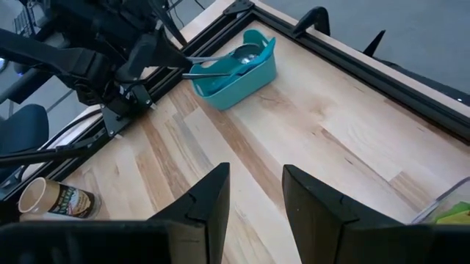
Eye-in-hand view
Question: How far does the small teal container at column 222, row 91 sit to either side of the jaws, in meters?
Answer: 0.032 m left

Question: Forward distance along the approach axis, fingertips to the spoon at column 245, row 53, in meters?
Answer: 0.397 m

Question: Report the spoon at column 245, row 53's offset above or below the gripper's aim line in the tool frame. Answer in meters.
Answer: 0.037 m up

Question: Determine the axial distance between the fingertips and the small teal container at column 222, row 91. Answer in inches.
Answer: 12.6 in

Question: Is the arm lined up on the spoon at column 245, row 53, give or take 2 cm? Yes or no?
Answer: no

